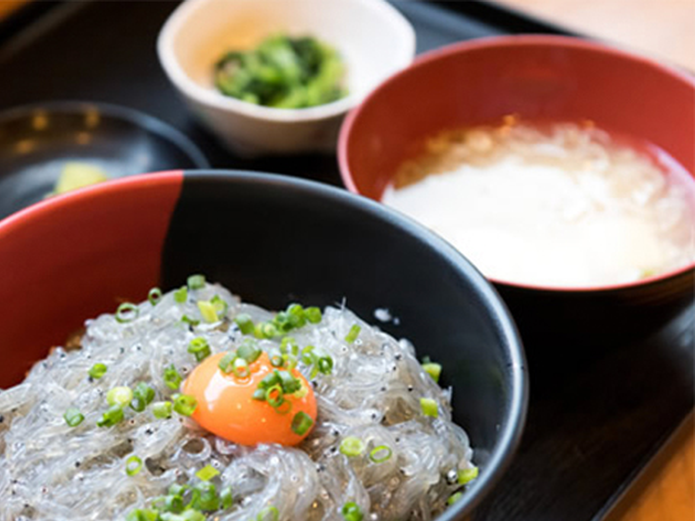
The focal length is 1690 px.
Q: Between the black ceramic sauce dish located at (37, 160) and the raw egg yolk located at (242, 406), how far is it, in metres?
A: 0.203m
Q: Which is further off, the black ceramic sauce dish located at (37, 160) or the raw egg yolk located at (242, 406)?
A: The black ceramic sauce dish
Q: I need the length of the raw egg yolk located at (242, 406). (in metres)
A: 0.033m
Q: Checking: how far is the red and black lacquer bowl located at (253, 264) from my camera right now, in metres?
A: 0.477m
